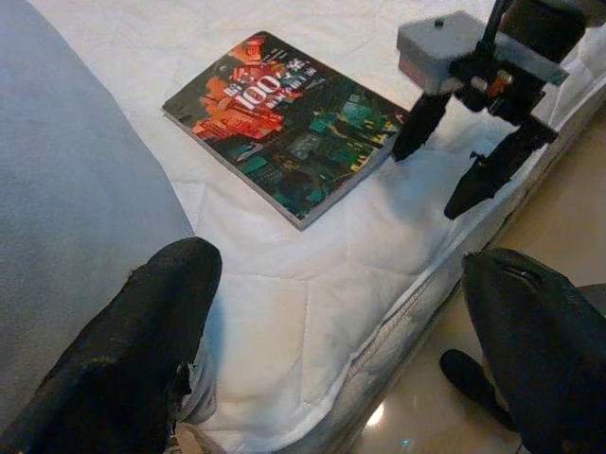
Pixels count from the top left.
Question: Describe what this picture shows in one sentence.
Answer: A paperback book with a red and dark green cover lies on a white quilted mattress, with black gripper fingers at the lower edges and another gripper-like device at the upper right.

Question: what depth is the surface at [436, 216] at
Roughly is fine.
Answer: Approximately 36 centimetres.

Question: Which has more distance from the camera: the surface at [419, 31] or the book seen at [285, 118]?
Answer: The book seen at [285, 118].

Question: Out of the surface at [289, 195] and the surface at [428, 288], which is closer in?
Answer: The surface at [289, 195].

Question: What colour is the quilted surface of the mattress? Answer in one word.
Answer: White

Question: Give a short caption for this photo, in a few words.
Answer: Book on a quilted mattress between grippers

